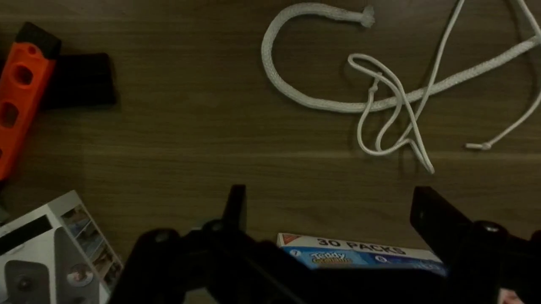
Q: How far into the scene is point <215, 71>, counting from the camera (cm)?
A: 41
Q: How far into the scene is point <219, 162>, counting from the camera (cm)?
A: 44
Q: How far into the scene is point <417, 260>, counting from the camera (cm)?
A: 44
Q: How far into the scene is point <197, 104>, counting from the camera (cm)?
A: 42
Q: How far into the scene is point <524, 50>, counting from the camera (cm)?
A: 42
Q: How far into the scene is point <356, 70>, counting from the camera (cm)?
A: 42
